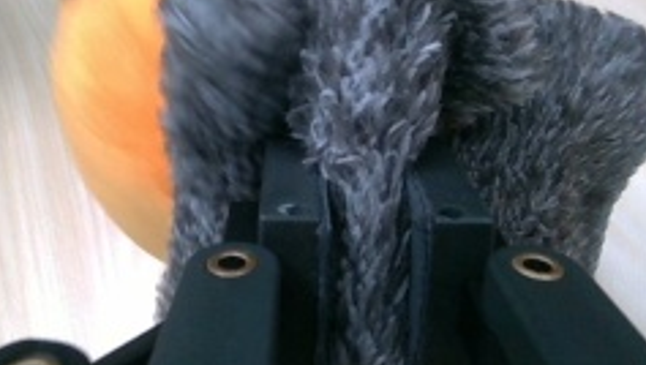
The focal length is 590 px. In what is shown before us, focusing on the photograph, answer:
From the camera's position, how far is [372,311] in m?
0.080

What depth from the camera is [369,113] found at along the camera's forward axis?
0.078 m

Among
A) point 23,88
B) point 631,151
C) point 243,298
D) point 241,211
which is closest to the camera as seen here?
point 243,298

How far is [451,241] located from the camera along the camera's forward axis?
0.073 meters

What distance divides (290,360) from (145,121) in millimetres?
61

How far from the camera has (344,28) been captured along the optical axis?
0.078 meters

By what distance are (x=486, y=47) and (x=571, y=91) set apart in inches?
0.78

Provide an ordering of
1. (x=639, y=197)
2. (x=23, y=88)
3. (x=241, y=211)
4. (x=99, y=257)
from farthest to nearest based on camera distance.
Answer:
1. (x=23, y=88)
2. (x=99, y=257)
3. (x=639, y=197)
4. (x=241, y=211)

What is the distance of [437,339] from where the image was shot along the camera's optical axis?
7.9 centimetres

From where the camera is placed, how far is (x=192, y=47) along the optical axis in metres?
0.081

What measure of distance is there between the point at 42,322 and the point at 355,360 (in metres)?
0.183

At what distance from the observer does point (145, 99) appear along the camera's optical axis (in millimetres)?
117

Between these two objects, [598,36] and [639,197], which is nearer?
[598,36]

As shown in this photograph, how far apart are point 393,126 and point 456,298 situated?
2.3 centimetres

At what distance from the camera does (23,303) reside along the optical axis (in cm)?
23.0

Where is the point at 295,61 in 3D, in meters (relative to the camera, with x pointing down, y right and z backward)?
(-0.017, -0.004, -0.082)

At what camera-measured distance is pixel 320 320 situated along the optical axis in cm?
7.9

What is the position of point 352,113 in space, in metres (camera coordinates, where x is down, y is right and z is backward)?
(-0.009, 0.004, -0.079)

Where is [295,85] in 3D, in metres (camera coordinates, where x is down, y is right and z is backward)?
(-0.014, -0.004, -0.083)

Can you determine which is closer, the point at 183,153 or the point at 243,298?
the point at 243,298

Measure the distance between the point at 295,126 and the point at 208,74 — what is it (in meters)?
0.015

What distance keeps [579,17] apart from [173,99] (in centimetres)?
6.8

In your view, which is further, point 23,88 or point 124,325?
point 23,88
